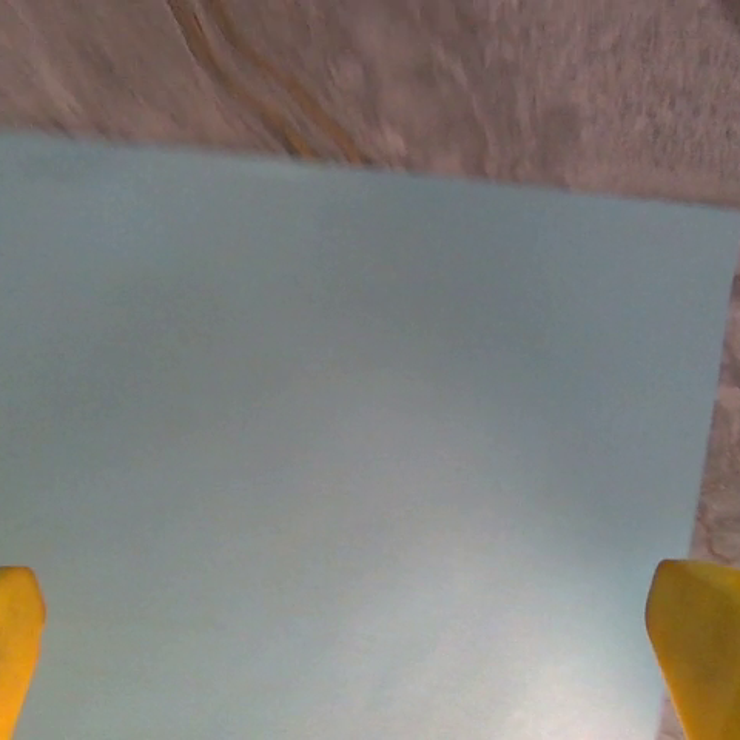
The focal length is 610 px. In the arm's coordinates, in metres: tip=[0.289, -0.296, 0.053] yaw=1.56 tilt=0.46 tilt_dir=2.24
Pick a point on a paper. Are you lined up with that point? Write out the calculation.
Paper: pixel (333, 446)
Going straight down, the gripper lands at: (275, 508)
Offset right in the image ≈ 0.014 m
Offset up in the image ≈ 0.013 m
Image right, in the arm's axes = (cos(yaw), sin(yaw)) = (cos(1.56), sin(1.56)) = (0.011, 1.000)
Image up, in the arm's axes = (-sin(yaw), cos(yaw)) = (-1.000, 0.011)
Move = offset right × image right + offset up × image up = 0.014 × (0.011, 1.000) + 0.013 × (-1.000, 0.011) = (-0.013, 0.014) m
New position = tip + move = (0.289, -0.296) + (-0.013, 0.014) = (0.276, -0.282) m
Distance to move = √((-0.013)² + 0.014²) = 0.019 m
Lined up (within 0.02 m)? 0.019 < 0.02, so yes
